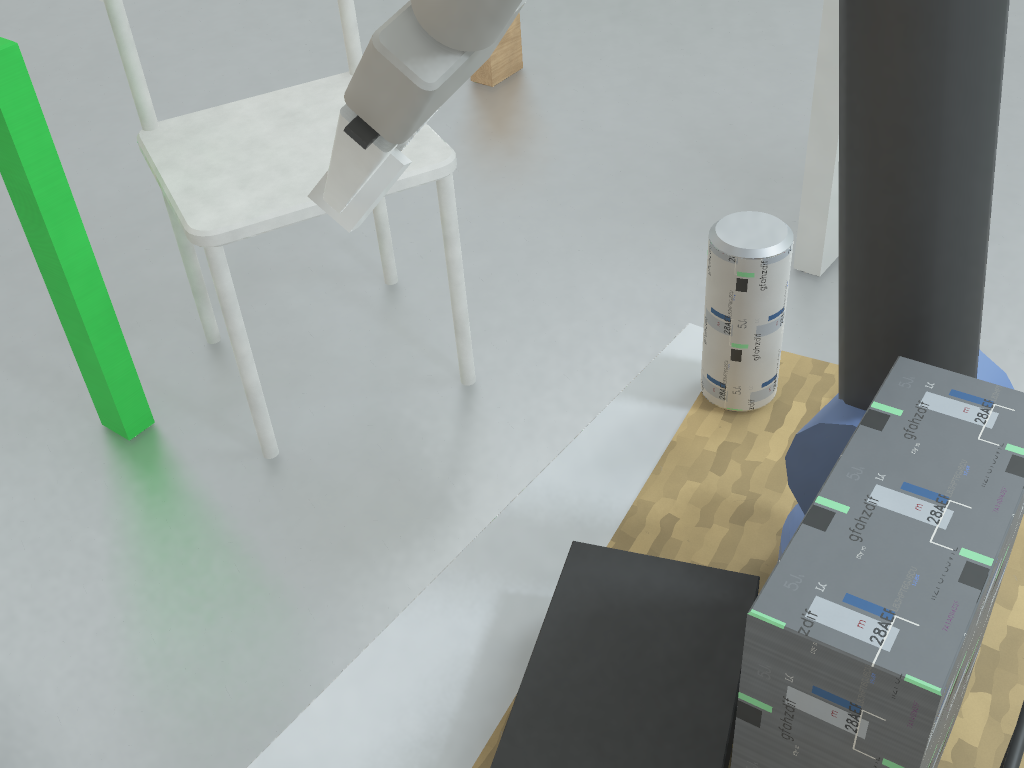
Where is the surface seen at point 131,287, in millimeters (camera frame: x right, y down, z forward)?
(-809, -205, 2375)

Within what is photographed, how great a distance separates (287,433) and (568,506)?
1.33m

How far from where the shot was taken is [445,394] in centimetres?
203.4

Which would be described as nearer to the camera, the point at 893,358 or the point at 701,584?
the point at 893,358

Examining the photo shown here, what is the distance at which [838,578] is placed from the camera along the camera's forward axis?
38.8cm

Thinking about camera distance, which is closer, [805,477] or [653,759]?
[653,759]

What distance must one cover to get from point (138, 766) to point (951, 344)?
130.9cm

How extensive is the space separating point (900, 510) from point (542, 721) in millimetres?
216

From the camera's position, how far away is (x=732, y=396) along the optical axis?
0.76 meters

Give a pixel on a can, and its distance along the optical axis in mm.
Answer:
[745, 309], 715 mm

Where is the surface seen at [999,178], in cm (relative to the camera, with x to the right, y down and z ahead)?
(108.3, -45.7, 248.1)

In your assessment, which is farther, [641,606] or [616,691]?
[641,606]

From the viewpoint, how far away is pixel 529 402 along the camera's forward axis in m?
2.00

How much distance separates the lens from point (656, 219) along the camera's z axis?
2445mm

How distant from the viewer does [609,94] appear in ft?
9.62

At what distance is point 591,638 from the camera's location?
0.57 m

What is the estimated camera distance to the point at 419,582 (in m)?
1.70

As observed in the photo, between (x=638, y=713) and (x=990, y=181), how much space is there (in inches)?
11.45
